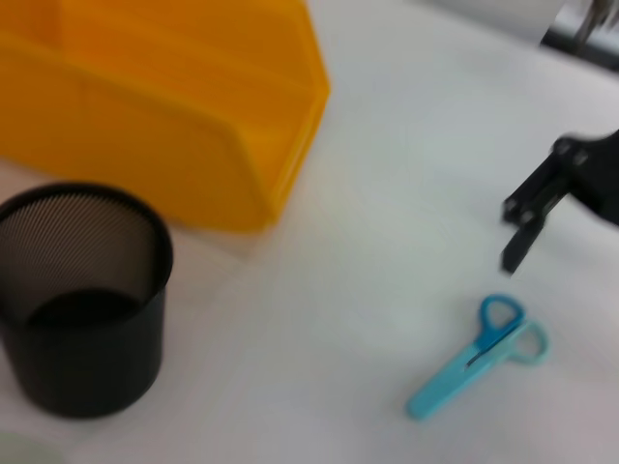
**Can you tell how far the spot at pixel [108, 45] is from the camera? Measure in centimetres. Reply in plain English.**
Looks like 44.4 cm.

**Can you tell how far the spot at pixel [443, 353] is from the camera? Measure in centimetres. Reply in plain English.**
Looks like 38.6 cm.

**Can you tell how far the spot at pixel [429, 224] is from the camera? Measure in centimetres. Reply in plain English.**
Looks like 45.3 cm.

**Can you tell how far the spot at pixel [536, 100] is from the camera? Measure in centimetres. Reply in plain English.**
Looks like 58.4 cm.

**Can you tell how far the spot at pixel [109, 206] is from the camera? Measure in centimetres. Reply in plain English.**
Looks like 28.9 cm.

**Can you tell how far the spot at pixel [237, 180] is from the camera? Measure in centimetres. Reply in plain English.**
Looks like 34.3 cm.

